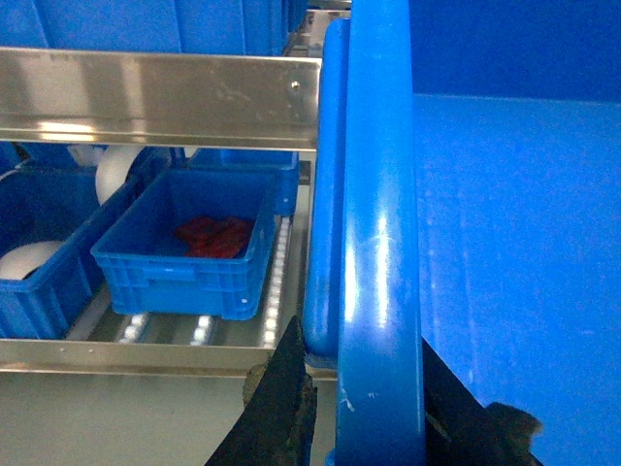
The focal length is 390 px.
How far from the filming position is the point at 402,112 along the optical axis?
88mm

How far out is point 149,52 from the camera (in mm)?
388

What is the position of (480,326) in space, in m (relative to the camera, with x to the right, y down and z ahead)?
(0.093, 0.049, 0.225)

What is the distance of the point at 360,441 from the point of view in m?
0.065

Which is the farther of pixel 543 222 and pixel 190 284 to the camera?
pixel 190 284

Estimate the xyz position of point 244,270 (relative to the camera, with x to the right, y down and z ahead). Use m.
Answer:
(-0.148, 0.056, 0.768)

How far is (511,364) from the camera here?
21.6cm

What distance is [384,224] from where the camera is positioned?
0.259 feet

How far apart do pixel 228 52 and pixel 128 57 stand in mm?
97

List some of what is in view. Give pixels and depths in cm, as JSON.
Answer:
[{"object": "grey roller-rail shelf", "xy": [277, 282], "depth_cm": 95.7}]

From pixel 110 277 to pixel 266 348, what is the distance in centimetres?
34.6

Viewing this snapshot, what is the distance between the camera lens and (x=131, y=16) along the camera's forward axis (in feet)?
1.248

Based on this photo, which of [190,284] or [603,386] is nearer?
[603,386]

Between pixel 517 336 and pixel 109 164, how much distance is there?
1029 mm

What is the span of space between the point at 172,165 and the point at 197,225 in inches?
7.30

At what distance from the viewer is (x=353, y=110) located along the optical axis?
3.49 inches

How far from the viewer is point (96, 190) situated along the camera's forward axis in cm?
103.2

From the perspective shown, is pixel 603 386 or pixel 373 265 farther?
pixel 603 386
